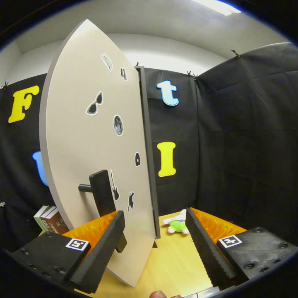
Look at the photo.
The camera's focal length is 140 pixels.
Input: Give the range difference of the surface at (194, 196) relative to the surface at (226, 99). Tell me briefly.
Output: The surface at (194, 196) is farther by 0.473 m.
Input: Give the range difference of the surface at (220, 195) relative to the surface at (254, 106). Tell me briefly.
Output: The surface at (220, 195) is farther by 0.438 m.
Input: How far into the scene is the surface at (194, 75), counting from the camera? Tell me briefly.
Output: Estimated at 1.162 m.
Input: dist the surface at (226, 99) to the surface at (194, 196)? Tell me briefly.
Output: They're about 1.102 m apart.
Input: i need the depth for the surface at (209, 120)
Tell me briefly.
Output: I'd say 1.077 m.
